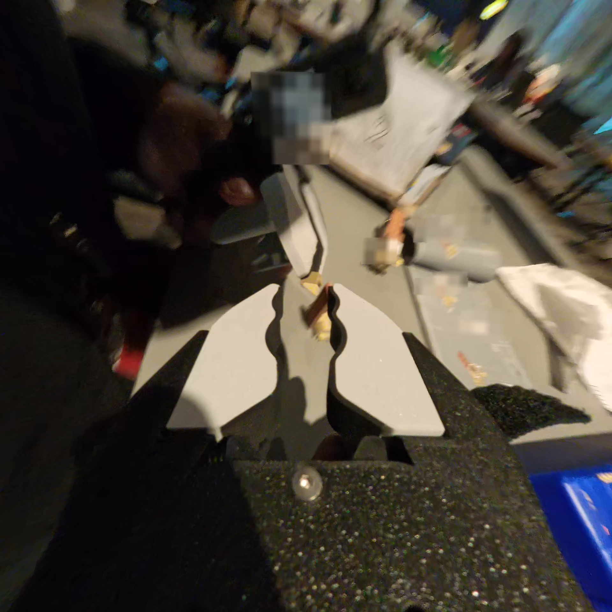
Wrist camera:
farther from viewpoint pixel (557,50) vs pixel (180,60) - Pixel (557,50).
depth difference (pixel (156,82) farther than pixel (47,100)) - 2 in.
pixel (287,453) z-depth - 7 in.
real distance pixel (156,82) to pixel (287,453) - 10 in.
